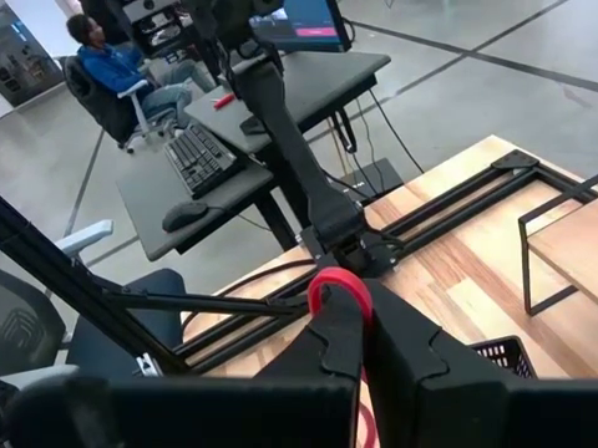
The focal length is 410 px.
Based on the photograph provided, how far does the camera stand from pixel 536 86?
2.370 meters

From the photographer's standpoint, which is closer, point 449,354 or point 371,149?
point 449,354

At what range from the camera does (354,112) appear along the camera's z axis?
305.2cm

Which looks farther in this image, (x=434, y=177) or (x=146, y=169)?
(x=146, y=169)

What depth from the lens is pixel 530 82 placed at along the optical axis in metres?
2.421

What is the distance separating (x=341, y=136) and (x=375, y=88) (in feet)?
6.167

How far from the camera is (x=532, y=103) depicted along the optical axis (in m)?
2.258

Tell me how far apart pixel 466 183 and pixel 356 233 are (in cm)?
25.2

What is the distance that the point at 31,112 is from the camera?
5.398 m

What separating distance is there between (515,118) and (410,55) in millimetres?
1484

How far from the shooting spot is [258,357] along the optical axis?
680 mm

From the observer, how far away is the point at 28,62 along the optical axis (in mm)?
4699

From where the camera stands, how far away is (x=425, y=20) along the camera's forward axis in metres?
3.876

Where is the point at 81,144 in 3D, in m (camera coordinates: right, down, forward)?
(-2.322, -0.848, 4.450)

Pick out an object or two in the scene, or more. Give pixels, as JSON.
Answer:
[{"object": "strand", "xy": [350, 281]}]

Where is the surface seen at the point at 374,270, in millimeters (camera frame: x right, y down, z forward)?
(131, 81, 693)

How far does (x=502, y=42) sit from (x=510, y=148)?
268.5 cm

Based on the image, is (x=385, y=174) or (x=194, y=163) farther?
(x=385, y=174)
